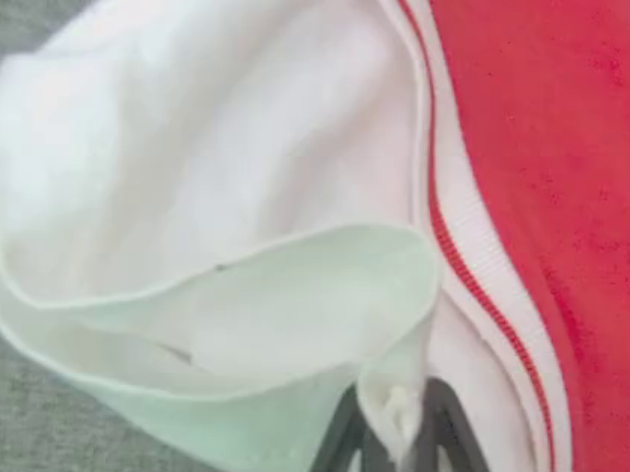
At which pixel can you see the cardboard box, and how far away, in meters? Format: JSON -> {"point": null, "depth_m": null}
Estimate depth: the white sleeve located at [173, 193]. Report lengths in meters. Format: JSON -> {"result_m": 0.122}
